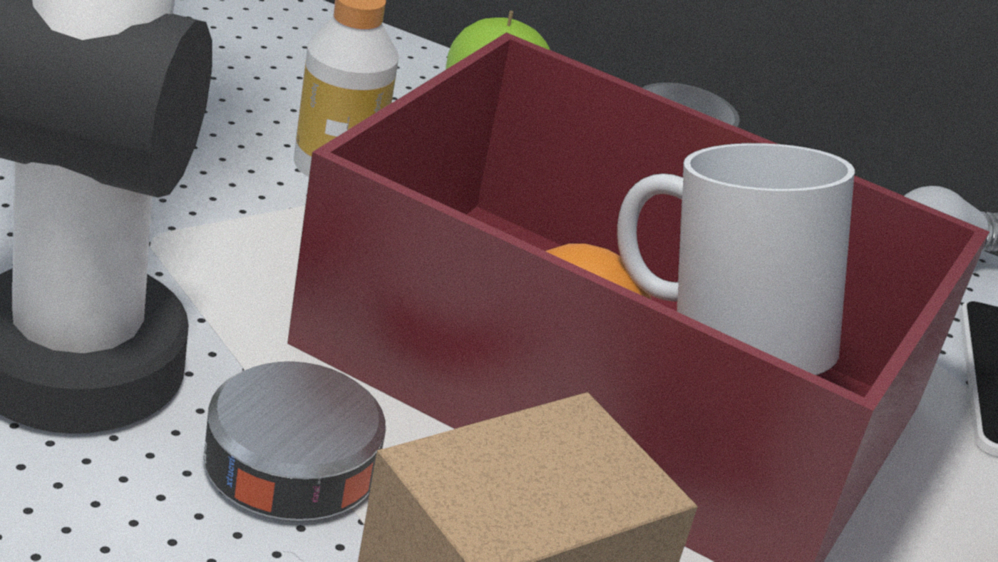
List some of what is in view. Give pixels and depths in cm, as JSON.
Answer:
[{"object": "can", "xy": [293, 440], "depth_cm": 75.9}, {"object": "mug", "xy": [756, 246], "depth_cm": 76.7}]

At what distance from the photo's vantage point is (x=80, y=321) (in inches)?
30.48

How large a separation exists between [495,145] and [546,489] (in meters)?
0.363

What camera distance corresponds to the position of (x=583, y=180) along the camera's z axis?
0.974 metres

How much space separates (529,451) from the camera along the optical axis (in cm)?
69.2

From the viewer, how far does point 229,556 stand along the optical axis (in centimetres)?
74.0

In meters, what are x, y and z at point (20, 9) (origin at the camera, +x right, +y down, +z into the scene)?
(-0.208, -0.118, 0.707)

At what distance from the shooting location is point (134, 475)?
30.41 inches

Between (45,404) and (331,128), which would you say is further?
(331,128)

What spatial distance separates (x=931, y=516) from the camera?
85.2cm

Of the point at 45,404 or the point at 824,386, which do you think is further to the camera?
the point at 45,404

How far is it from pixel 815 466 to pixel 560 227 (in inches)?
11.84

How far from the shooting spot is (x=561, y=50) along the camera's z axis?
1.465 meters

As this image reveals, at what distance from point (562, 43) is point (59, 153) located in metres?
0.803

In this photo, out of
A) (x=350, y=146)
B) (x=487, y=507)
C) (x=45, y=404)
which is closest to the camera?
(x=487, y=507)

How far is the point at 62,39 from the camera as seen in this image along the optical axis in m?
0.701

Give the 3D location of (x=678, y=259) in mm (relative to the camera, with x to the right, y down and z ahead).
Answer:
(106, -13, 964)

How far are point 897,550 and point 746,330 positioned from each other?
14.6 cm
